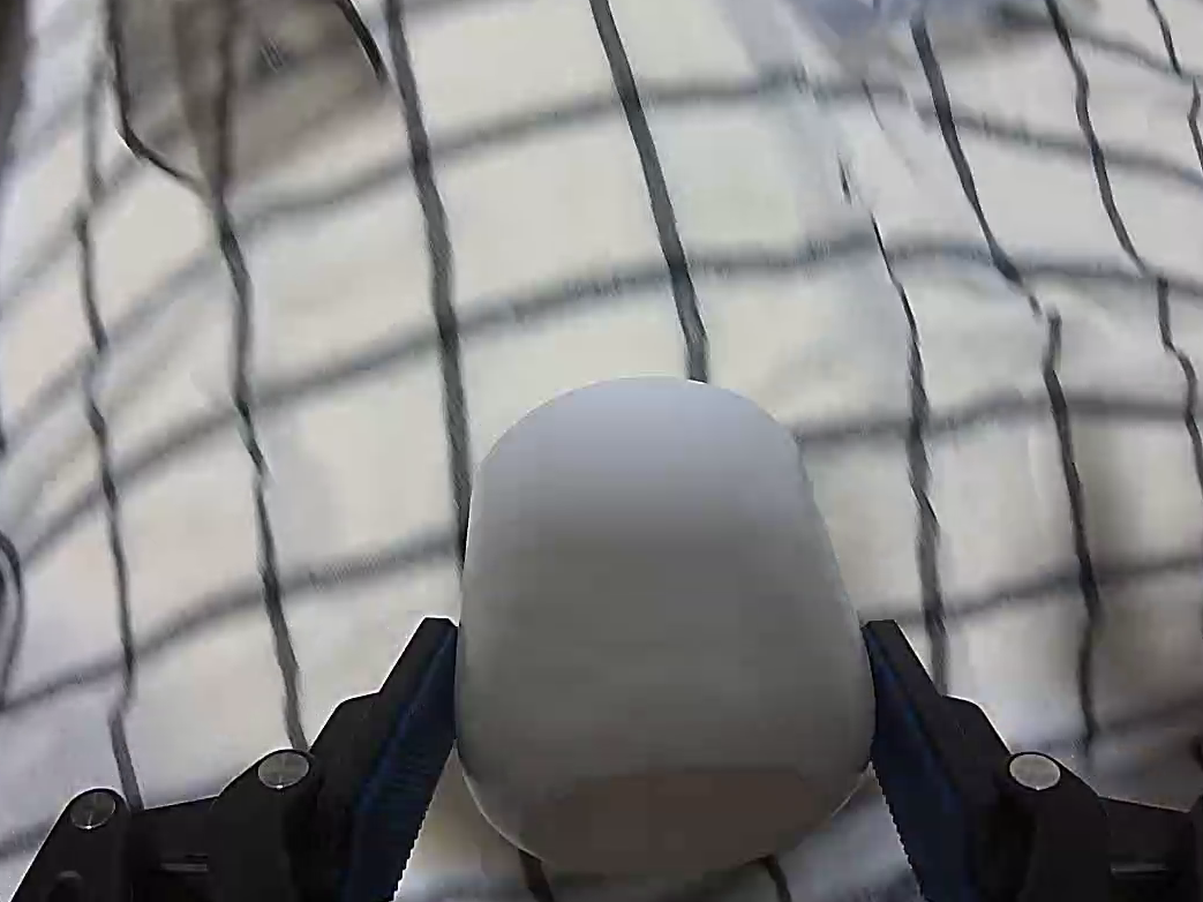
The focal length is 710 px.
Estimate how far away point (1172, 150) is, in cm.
18.8
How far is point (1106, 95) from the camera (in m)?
0.187
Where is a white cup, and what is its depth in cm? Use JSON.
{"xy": [662, 691], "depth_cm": 8.8}
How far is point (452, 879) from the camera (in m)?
0.170
